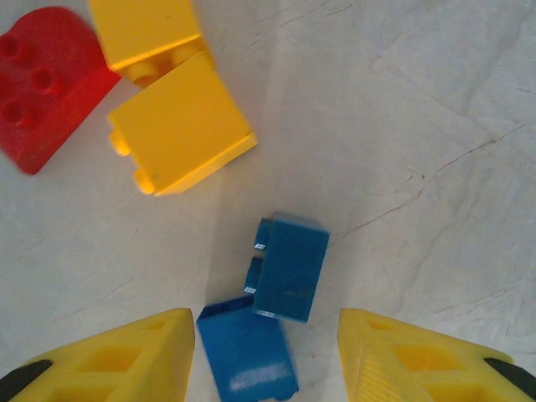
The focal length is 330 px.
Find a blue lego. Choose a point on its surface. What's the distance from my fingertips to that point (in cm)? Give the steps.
Where the fingertips would meet: at (266, 326), depth ≈ 9.3 cm
Blue lego: at (244, 343), depth ≈ 12.7 cm
Ahead = object depth − fingertip depth = 12.7 − 9.3 = 3.4 cm
Right of the fingertips ≈ -0.8 cm
Down from the fingertips ≈ 2.0 cm
Total distance = √(ahead² + right² + down²) = √(3.4² + (-0.8)² + 2.0²) = 4.0 cm
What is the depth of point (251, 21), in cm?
13.4
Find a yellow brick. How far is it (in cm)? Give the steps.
Location: (182, 127)
Opposite edges: (133, 158), (231, 97)
Size in pixels = √((231 − 133)² + (158 − 97)²) = 115 px
True size ≈ 3.8 cm
Depth = focal length × true size / size in pixels = 330 × 3.8 / 115 = 10.9 cm
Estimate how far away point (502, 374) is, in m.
0.058
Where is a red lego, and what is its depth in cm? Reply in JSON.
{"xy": [56, 77], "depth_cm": 11.6}
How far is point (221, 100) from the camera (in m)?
0.105
